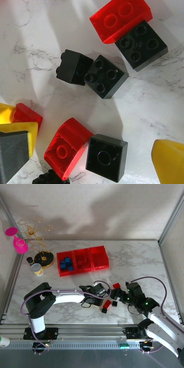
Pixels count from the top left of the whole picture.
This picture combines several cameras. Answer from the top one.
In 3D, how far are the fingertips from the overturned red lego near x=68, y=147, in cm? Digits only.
9
